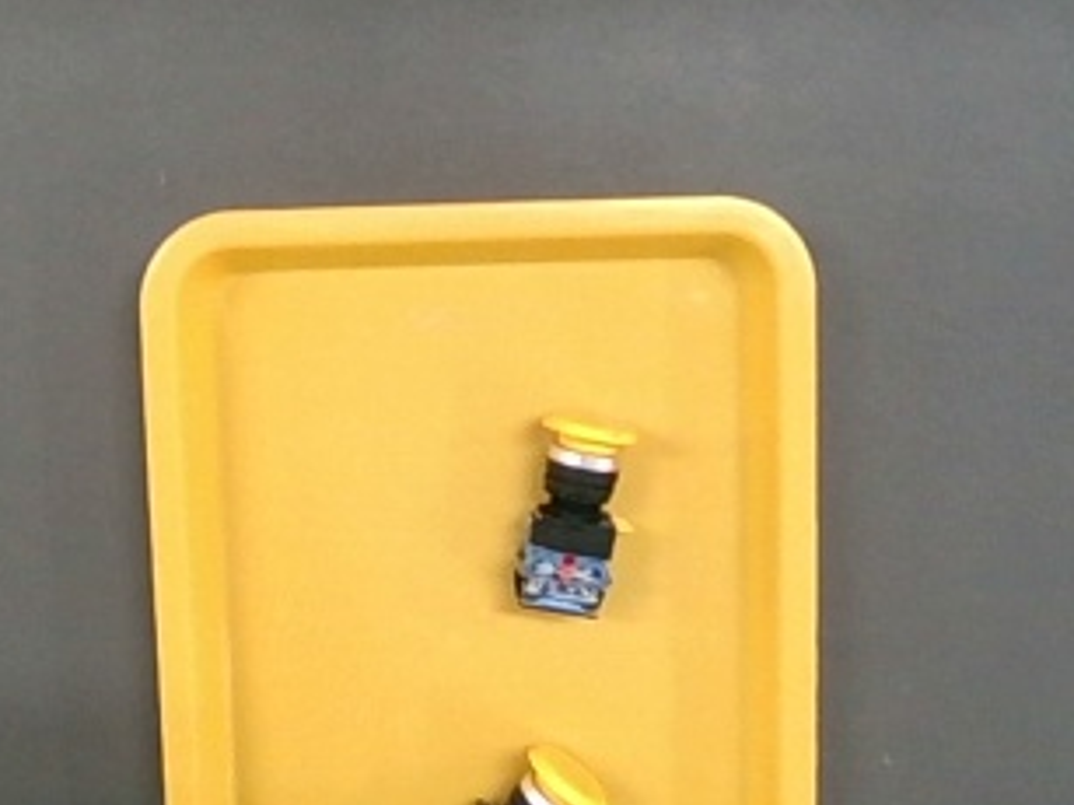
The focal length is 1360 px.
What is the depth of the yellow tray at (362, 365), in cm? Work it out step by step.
True size ≈ 26.5 cm
Opposite edges: (157, 617), (811, 601)
Apparent size = √((811 − 157)² + (617 − 601)²) = 654 px
Distance = focal length × true size / apparent size = 1360 × 26.5 / 654 = 55.1 cm
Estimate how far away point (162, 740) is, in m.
0.585
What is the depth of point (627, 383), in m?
0.561
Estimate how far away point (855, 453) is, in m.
0.561
